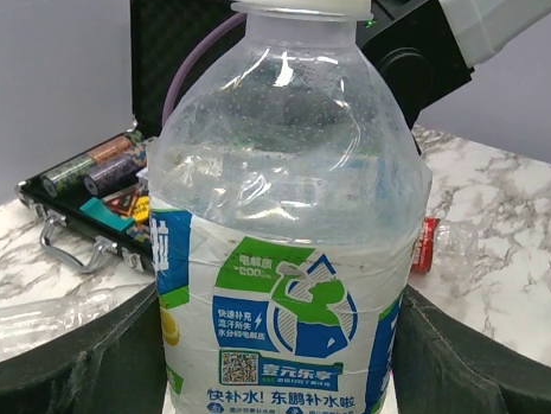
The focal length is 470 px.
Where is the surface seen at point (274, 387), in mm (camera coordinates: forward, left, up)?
(117, 0, -46)

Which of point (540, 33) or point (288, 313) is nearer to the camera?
point (288, 313)

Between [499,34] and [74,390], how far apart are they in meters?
0.289

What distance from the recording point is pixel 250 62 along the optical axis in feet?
0.356

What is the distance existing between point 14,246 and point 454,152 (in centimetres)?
65.8

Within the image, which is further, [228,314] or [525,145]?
[525,145]

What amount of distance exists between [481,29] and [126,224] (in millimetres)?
450

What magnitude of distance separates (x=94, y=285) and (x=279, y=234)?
0.495 meters

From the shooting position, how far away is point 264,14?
0.342 ft

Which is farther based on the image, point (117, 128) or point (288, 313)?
point (117, 128)

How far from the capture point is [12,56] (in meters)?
0.631

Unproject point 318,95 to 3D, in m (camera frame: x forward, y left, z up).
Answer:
(0.102, -0.009, 0.024)

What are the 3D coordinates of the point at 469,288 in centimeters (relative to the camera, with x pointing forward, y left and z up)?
(50.6, -21.9, -9.2)

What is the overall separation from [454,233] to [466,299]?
0.385 feet

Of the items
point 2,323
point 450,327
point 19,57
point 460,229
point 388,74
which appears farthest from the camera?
point 19,57

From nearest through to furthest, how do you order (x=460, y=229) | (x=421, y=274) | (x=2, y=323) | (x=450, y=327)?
(x=450, y=327) → (x=2, y=323) → (x=421, y=274) → (x=460, y=229)

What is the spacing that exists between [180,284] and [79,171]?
24.12 inches

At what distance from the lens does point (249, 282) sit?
0.103m

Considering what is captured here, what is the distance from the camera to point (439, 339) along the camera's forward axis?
92mm

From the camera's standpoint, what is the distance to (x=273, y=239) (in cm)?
9.7

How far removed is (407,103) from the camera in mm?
274

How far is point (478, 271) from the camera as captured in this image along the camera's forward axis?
52.8 centimetres

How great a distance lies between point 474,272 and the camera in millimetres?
527
